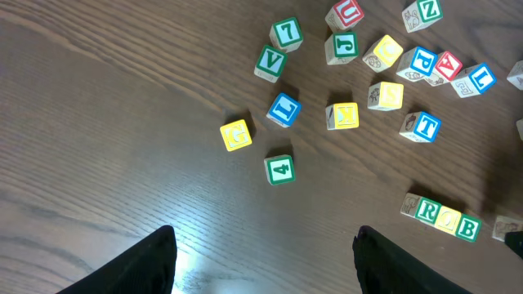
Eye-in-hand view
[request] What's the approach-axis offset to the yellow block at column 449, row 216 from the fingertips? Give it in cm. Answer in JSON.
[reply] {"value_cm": 19.2}
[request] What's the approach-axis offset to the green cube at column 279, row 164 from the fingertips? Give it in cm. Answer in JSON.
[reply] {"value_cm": 20.2}
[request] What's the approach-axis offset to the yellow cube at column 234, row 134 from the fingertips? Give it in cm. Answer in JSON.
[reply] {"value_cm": 21.2}
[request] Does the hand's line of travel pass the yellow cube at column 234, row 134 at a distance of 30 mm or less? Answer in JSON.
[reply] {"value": false}
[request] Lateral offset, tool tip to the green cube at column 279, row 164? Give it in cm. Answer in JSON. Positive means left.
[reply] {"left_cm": -1.9}
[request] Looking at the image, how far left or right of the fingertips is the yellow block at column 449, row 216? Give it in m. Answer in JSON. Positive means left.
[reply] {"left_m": -0.238}
